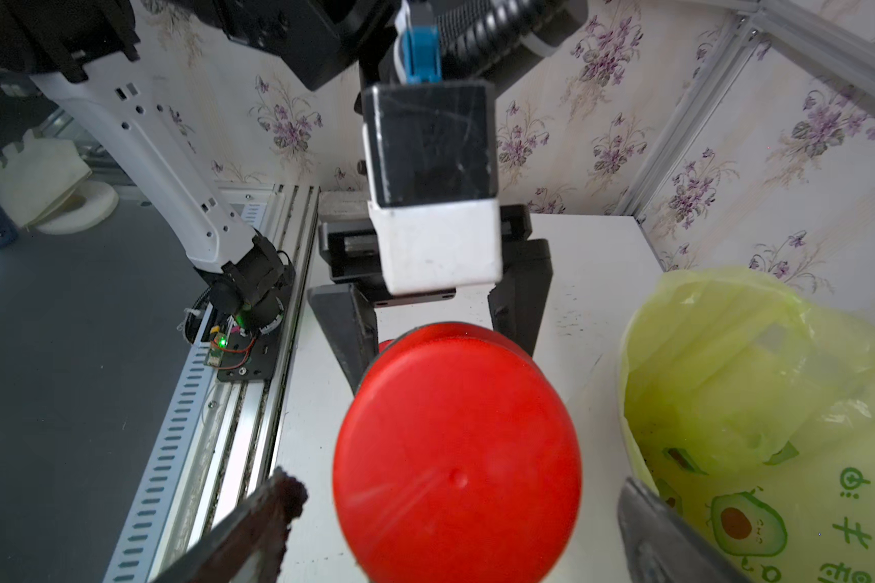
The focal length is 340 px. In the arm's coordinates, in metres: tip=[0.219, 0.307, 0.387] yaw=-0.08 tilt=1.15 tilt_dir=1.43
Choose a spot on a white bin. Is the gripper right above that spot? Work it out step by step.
White bin: at (752, 426)
Spot straight below the gripper: (452, 497)
Gap right in the picture ≈ 0.296 m
Gap up in the picture ≈ 0.095 m
Picture right, in the arm's axes = (cos(yaw), sin(yaw)) = (cos(-0.08), sin(-0.08)) = (0.997, -0.080)
Picture up, in the arm's axes = (-sin(yaw), cos(yaw)) = (0.080, 0.997)
Move = gap right · picture right + gap up · picture up = 0.296 · (0.997, -0.080) + 0.095 · (0.080, 0.997) = (0.303, 0.071) m
Target = tip + move = (0.219, 0.307) + (0.303, 0.071) = (0.522, 0.378) m
Distance to move = √(0.303² + 0.071²) = 0.311 m
Lined up (within 0.02 m)? 0.311 ≥ 0.02, so no
